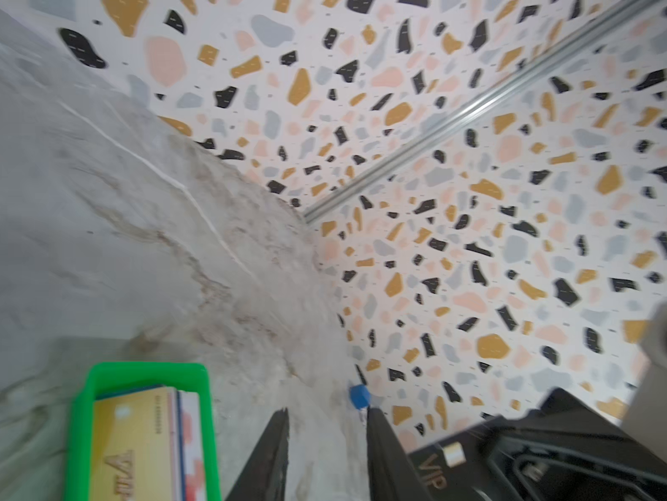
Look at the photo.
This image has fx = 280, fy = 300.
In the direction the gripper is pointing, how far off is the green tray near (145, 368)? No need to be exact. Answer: That'd be 10 centimetres.
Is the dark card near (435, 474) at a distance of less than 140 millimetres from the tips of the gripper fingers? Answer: Yes
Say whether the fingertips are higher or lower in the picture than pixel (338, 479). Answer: The fingertips are higher in the picture.
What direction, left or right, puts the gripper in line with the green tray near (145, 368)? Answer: Looks like left.
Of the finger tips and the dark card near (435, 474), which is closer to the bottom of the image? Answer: The dark card near (435, 474) is closer to the bottom edge than the finger tips.
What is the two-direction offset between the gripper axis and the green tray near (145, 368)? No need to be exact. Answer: You'd move 14 centimetres to the left and 7 centimetres down.
